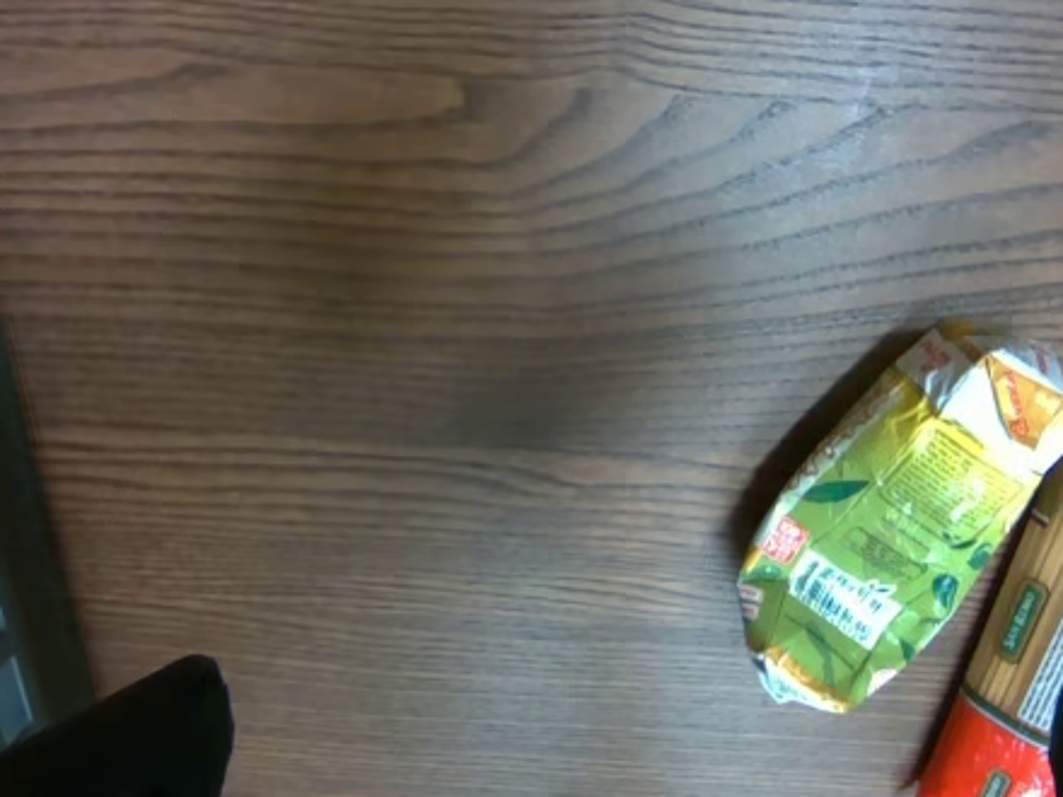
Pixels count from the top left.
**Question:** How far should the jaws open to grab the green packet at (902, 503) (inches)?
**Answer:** ~2.6in

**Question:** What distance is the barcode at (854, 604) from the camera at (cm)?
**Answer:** ~26.2cm

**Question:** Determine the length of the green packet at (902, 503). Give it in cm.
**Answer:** ~13.6cm

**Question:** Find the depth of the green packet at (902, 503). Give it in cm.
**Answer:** ~24.4cm

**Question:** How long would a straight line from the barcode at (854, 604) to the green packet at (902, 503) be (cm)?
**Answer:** ~4.1cm

